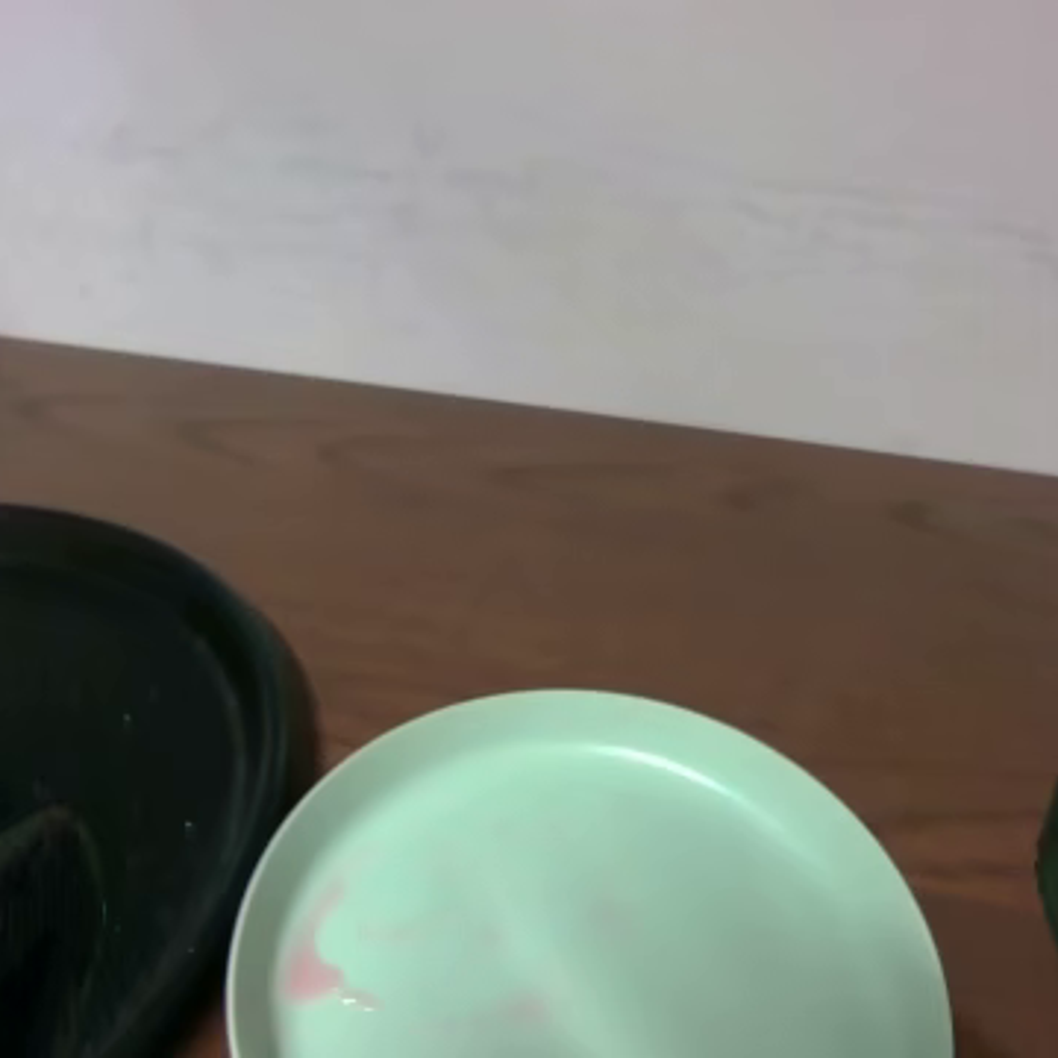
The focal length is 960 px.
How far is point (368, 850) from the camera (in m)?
0.29
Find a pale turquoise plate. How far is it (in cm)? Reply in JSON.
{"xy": [565, 880], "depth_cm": 29.1}
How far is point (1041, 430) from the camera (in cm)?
57.7
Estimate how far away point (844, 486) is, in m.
0.56
